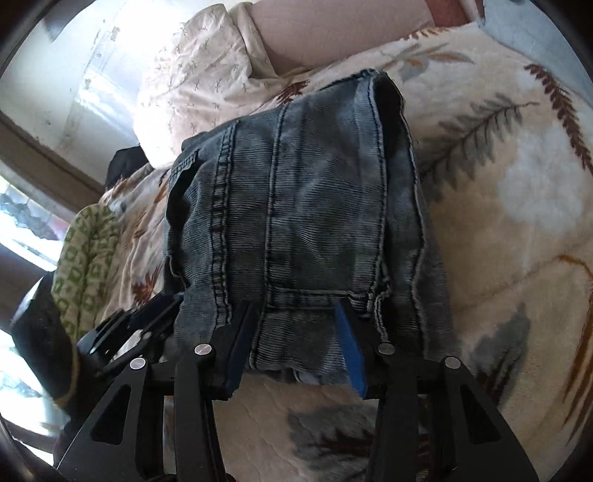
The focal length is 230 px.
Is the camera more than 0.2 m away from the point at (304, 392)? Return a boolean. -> false
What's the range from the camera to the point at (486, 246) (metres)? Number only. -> 0.09
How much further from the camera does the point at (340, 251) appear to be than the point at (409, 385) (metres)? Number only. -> 0.06
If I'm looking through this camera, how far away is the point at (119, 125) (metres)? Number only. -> 0.65
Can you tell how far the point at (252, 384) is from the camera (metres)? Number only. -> 0.13
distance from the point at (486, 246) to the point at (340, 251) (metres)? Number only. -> 0.09
